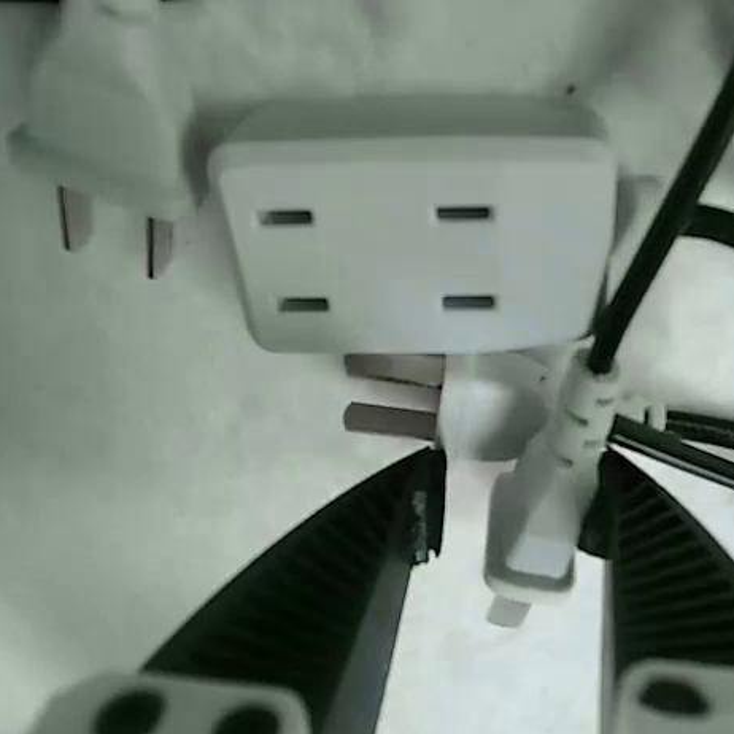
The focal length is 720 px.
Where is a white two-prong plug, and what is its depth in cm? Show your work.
Location: (108, 134)
Edge pixels: (10, 139), (196, 139)
Apparent size = 196 − 10 = 186 px
Real size ≈ 2.3 cm
Distance = focal length × real size ÷ apparent size = 720 × 2.3 ÷ 186 = 8.9 cm
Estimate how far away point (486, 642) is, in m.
0.17
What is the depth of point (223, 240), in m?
0.11
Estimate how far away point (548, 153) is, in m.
0.09
